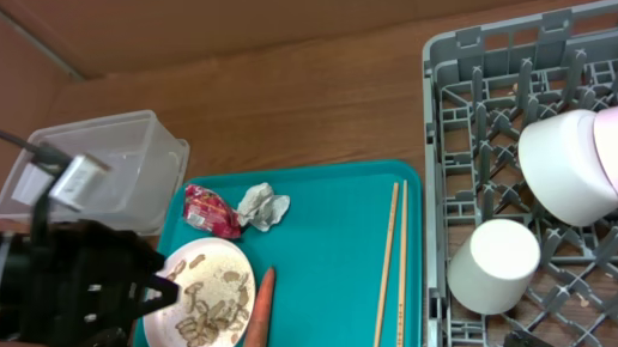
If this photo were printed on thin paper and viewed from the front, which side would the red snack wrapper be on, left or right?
left
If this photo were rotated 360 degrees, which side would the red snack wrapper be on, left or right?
left
